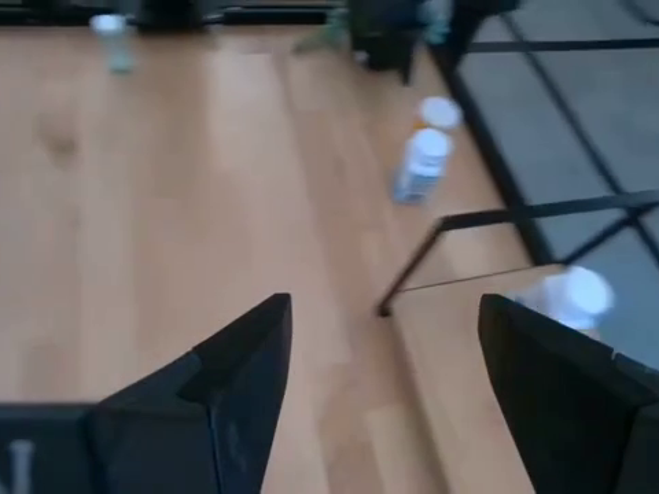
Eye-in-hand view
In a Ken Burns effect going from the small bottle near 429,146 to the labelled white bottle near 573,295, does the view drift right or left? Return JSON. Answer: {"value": "right"}
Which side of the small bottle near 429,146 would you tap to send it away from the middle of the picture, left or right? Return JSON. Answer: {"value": "left"}
